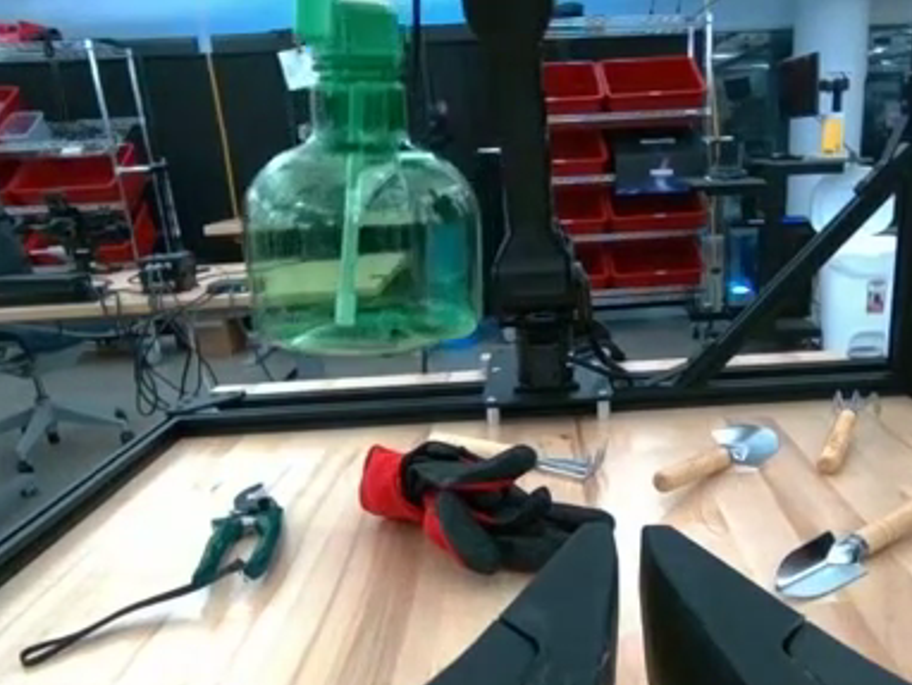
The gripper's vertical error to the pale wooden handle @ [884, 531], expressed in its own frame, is 17 cm down.
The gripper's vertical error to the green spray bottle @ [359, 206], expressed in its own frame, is 4 cm up.
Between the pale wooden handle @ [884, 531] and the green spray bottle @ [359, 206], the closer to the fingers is the green spray bottle.
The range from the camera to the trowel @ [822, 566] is 46 cm.
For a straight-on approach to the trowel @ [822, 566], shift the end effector 14 cm right and 18 cm down.
